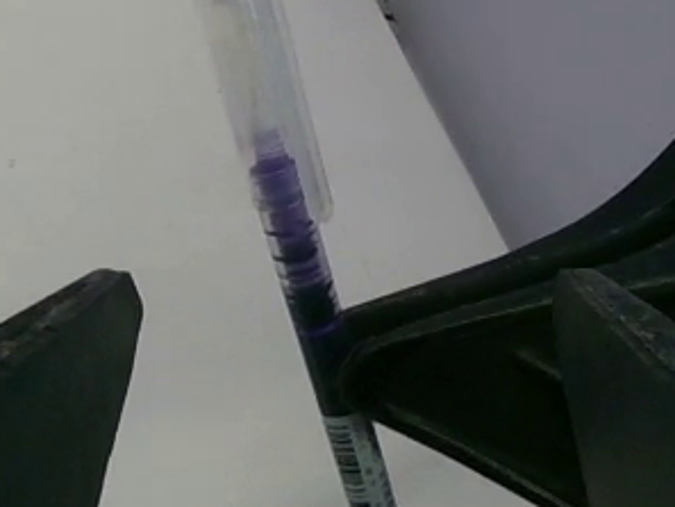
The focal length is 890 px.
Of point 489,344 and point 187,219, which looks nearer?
point 489,344

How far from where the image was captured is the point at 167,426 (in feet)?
1.583

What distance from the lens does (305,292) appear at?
16.7cm

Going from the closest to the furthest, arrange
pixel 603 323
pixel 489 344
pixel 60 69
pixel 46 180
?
pixel 603 323 < pixel 489 344 < pixel 46 180 < pixel 60 69

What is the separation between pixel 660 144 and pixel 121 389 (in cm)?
70.3

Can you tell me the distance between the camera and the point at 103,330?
13.7 centimetres

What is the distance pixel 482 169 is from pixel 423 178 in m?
0.130

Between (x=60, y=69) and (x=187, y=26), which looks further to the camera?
(x=187, y=26)

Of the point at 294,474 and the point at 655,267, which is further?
the point at 294,474

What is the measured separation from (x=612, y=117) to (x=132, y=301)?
710 mm

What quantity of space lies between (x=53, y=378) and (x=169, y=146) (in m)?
0.480

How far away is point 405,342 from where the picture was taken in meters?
0.173

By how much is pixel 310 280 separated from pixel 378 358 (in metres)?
0.021

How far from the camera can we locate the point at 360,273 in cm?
65.3

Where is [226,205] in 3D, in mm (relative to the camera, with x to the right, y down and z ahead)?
(-73, -32, 594)

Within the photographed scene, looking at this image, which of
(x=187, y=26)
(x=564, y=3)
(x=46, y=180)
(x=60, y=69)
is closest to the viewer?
(x=46, y=180)

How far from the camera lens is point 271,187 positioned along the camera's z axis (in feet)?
0.518

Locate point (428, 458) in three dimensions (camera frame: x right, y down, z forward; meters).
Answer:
(0.061, 0.136, 0.605)

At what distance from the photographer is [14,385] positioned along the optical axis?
0.105 m

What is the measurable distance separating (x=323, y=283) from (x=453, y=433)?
1.61 inches

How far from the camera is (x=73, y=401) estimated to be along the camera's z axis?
12.4cm

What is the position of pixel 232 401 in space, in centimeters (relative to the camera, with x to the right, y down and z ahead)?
(-5.9, 8.4, 52.0)

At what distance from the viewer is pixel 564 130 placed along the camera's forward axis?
0.824 m
